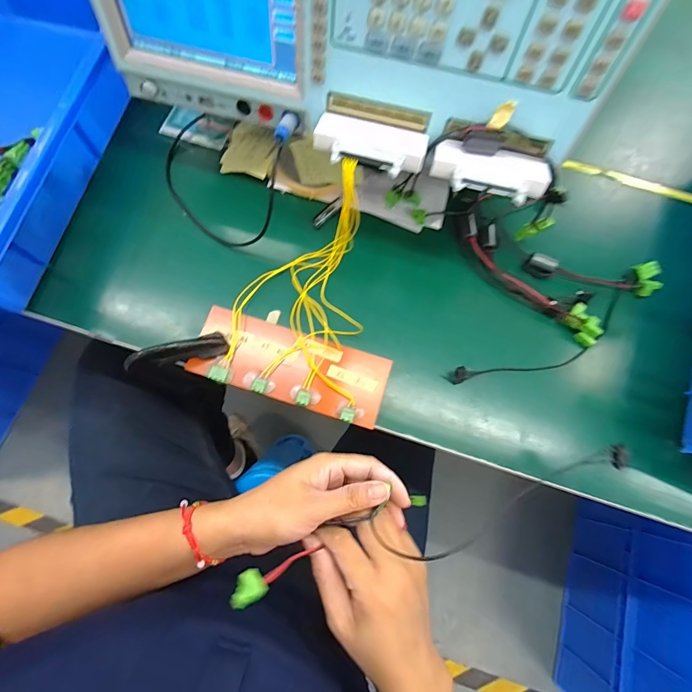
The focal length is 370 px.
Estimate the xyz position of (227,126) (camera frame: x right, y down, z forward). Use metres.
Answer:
(-0.148, -0.276, 0.459)

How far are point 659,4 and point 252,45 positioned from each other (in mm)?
286

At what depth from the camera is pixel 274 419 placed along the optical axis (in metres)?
1.108

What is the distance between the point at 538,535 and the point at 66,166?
3.951 ft

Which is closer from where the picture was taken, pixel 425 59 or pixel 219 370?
pixel 425 59

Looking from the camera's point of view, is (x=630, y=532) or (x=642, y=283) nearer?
(x=642, y=283)

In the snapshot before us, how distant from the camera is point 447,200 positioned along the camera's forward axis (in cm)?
44.2

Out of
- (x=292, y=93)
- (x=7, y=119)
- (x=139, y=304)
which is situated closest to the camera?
(x=292, y=93)

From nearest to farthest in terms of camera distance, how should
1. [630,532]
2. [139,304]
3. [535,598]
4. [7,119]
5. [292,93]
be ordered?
[292,93] < [139,304] < [7,119] < [630,532] < [535,598]

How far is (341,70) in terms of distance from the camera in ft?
0.984

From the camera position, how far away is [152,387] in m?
0.541

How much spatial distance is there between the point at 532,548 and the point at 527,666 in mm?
285

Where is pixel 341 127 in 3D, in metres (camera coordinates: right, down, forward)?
(-0.004, -0.193, 0.323)

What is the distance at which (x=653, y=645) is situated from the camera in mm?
711

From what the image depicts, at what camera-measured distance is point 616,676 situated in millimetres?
763

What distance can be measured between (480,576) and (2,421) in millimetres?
1359

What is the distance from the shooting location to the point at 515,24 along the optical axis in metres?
0.254

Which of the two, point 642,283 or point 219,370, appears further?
point 642,283

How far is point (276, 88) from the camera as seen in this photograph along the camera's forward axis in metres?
0.328

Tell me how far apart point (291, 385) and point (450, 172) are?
0.242 m

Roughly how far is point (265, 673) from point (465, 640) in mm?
925

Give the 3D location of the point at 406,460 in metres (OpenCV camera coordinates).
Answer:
(0.105, 0.197, 0.629)

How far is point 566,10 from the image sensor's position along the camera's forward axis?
24.2 centimetres
